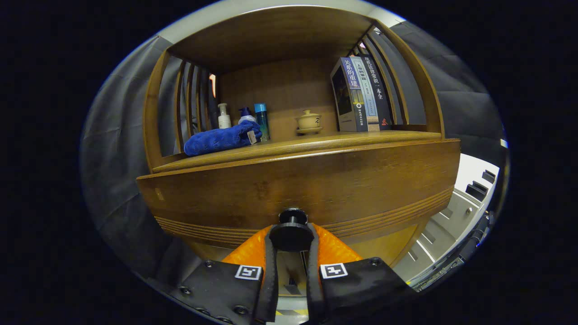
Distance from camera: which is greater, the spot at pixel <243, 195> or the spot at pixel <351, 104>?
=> spot at pixel <351, 104>
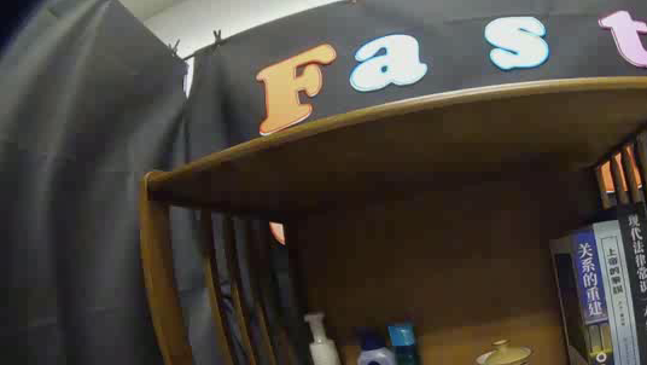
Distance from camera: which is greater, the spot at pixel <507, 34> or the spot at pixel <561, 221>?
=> spot at pixel <507, 34>
